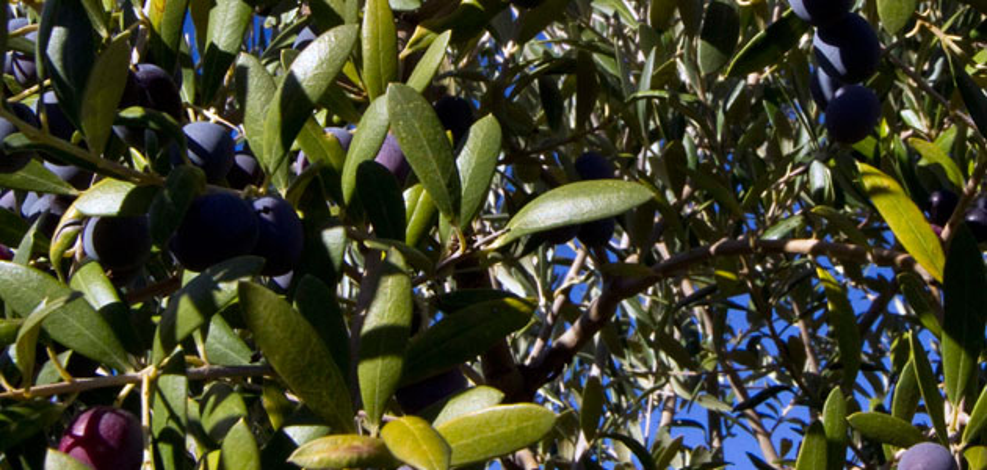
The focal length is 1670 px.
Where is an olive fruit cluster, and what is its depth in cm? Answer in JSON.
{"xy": [238, 232], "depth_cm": 41.4}
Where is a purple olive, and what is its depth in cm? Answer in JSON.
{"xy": [848, 49], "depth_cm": 54.7}
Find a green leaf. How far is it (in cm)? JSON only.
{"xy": [384, 334], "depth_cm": 38.4}
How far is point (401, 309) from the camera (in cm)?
38.3
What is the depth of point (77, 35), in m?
0.428
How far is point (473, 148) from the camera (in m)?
0.450
